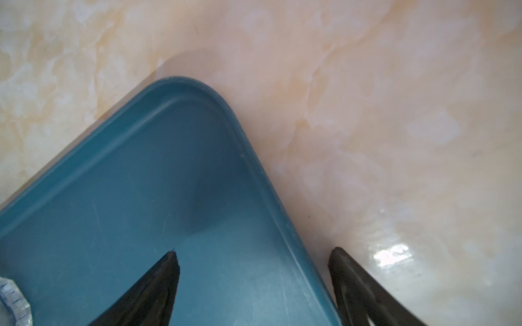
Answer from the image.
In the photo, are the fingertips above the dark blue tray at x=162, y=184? nope
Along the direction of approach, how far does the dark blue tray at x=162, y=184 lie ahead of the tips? 0.029 m
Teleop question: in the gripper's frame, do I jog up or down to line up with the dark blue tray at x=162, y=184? up
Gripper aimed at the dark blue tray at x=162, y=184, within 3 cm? nope
